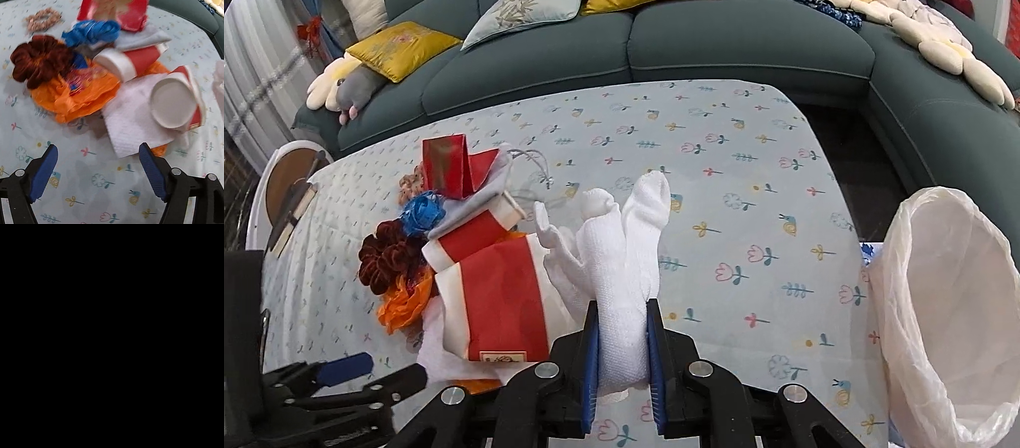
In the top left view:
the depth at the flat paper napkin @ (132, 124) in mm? about 141mm
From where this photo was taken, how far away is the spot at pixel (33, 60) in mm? about 138mm
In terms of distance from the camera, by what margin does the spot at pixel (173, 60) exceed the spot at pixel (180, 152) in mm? about 57mm
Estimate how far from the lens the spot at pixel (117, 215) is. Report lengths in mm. about 131mm
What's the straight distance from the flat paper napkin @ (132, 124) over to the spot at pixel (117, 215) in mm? about 115mm
